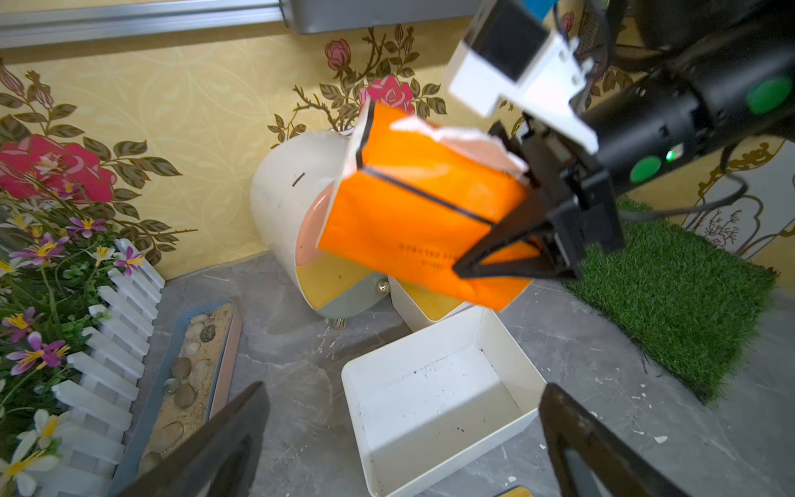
Query: Which way must you shift to be aligned with the orange tissue paper pack: left or right?
Result: right
Query: To get the orange tissue paper pack straight ahead of the gripper, up or down in its camera view?
Result: up
Query: Tell me how much farther the gripper must advance to line up with the orange tissue paper pack.
Result: roughly 0.100 m
